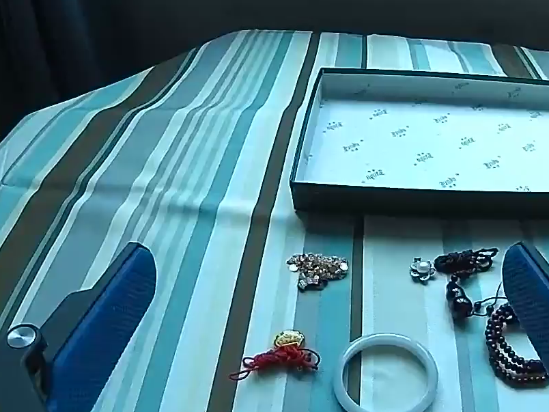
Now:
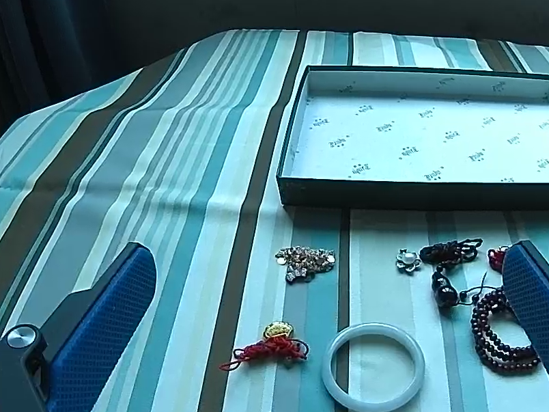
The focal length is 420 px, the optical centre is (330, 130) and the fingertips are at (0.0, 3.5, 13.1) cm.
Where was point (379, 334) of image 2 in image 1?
[392, 344]
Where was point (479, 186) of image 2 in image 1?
[495, 194]
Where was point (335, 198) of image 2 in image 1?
[349, 204]
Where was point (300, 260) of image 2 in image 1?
[313, 267]
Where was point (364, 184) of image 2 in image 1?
[378, 190]
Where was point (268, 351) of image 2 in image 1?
[279, 360]
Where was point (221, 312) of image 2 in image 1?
[231, 319]
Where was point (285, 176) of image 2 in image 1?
[298, 181]
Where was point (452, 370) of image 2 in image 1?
[465, 382]
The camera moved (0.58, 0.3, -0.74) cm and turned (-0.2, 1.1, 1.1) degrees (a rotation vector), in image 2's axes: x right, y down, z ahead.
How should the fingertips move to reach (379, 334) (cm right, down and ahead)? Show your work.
In image 1: (392, 344)
Lens distortion: too large to triangulate
Estimated depth ≈ 27.4 cm
Right of the camera ≈ 3.5 cm
Down from the camera ≈ 14.6 cm
From the fingertips = (right, down, depth) - fingertips = (3.5, 14.6, 27.4) - (0.0, 3.5, 13.1) = (3.5, 11.1, 14.3) cm
Would closing now pinch that exact spot? no
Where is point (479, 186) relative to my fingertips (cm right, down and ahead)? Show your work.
In image 1: (495, 194)
Lens distortion: too large to triangulate
Estimated depth ≈ 34.6 cm
Right of the camera ≈ 13.0 cm
Down from the camera ≈ 4.8 cm
From the fingertips = (right, down, depth) - fingertips = (13.0, 4.8, 34.6) - (0.0, 3.5, 13.1) = (13.0, 1.3, 21.5) cm
Would closing now pinch that exact spot? no
